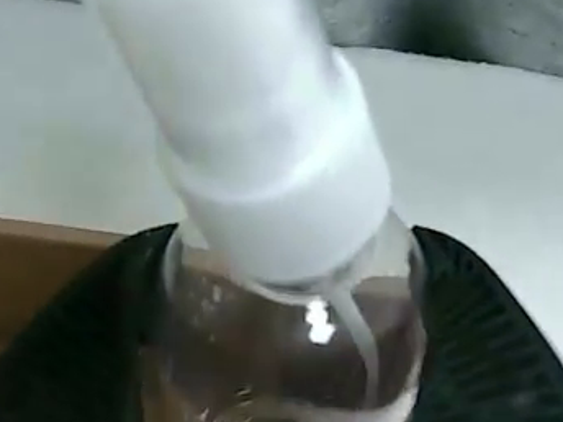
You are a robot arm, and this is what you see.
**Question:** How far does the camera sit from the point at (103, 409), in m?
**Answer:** Roughly 0.088m from the viewpoint.

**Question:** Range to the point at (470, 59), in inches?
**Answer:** Close to 9.5in.

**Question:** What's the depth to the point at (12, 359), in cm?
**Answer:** Close to 9.6cm.

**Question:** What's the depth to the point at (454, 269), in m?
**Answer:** Approximately 0.118m.

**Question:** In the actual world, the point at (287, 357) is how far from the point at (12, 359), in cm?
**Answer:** I get 3.6cm.

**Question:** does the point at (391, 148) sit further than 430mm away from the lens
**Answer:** no

